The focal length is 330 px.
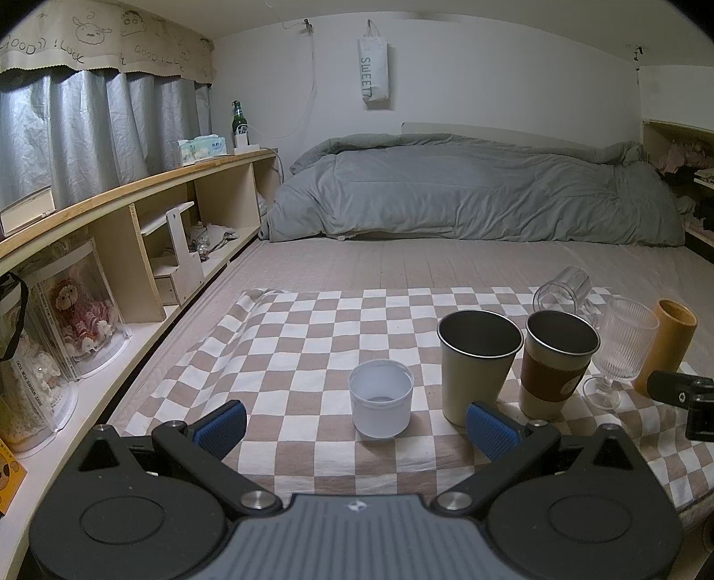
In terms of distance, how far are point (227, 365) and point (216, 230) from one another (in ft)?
2.243

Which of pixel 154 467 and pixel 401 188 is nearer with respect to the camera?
pixel 154 467

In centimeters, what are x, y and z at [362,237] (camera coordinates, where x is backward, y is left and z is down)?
(-113.4, -2.6, -30.7)

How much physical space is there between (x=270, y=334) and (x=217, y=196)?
0.900m

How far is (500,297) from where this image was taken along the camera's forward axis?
0.570 meters

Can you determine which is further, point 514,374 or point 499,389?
point 514,374

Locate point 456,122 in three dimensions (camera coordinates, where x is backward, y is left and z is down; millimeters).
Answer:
(-1252, -457, -911)

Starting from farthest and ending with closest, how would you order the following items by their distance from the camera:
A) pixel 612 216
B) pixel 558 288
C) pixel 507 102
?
1. pixel 507 102
2. pixel 612 216
3. pixel 558 288

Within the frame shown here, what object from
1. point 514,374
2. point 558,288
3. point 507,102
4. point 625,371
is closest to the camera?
point 625,371

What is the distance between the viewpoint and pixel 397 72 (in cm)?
114.3

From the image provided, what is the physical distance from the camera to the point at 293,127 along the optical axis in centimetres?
128.9

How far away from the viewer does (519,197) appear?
42.66 inches

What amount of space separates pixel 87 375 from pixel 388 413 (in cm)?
53.4

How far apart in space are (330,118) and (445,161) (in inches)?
21.67

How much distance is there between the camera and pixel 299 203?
106.8cm

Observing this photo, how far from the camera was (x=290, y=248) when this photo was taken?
1.048 meters

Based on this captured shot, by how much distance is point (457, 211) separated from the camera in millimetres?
1081

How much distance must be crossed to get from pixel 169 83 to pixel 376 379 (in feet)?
4.399

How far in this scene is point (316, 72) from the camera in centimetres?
115.0

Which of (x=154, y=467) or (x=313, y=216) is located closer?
(x=154, y=467)

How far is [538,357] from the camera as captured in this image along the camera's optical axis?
29.0 centimetres

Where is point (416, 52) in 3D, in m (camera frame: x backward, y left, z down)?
(-1.084, -0.268, -1.198)

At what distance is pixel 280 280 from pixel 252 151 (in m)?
0.612
